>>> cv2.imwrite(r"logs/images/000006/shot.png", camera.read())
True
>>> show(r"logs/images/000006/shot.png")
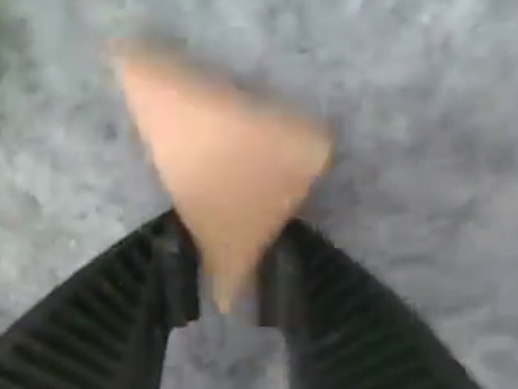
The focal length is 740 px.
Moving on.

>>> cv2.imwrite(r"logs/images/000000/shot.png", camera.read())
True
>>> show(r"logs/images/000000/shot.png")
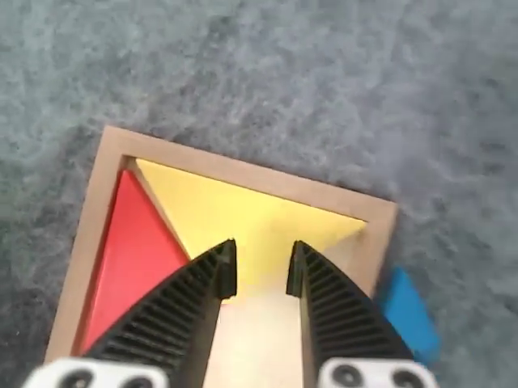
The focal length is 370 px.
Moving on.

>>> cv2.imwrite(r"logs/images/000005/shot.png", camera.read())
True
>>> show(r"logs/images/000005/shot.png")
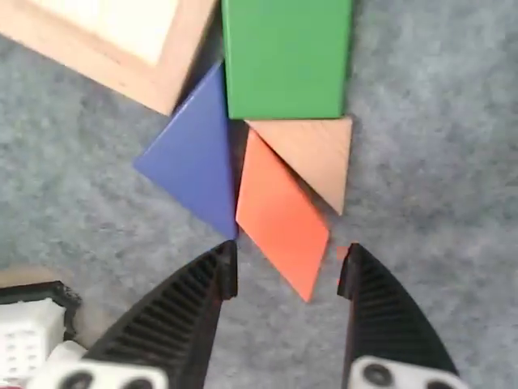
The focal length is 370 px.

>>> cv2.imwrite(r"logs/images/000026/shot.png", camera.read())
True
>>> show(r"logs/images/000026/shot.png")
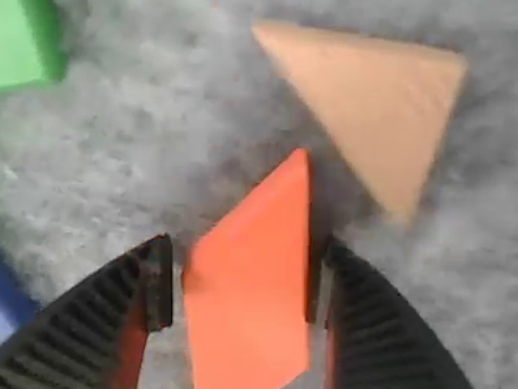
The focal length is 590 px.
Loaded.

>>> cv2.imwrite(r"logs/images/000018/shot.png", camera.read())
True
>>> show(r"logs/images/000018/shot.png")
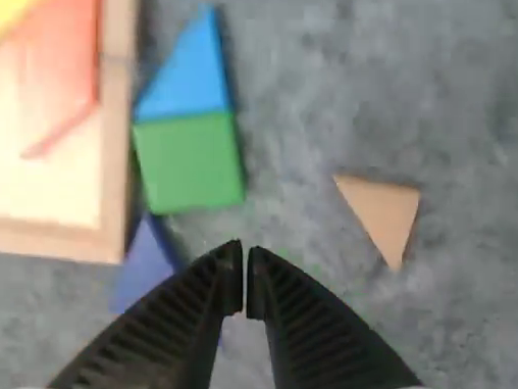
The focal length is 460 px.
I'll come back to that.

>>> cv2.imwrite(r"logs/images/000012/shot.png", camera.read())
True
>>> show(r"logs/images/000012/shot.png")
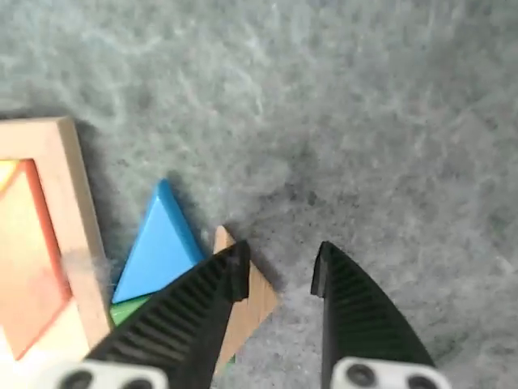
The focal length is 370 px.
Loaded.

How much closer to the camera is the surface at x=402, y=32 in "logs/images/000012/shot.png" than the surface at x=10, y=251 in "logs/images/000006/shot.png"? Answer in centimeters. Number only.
2.1
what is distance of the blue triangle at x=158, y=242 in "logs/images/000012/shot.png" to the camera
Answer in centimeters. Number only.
11.6
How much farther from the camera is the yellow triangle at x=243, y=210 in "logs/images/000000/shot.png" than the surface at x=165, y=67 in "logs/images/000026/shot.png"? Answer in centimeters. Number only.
4.7
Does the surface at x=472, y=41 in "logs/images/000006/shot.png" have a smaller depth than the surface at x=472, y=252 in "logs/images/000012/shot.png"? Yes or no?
Yes
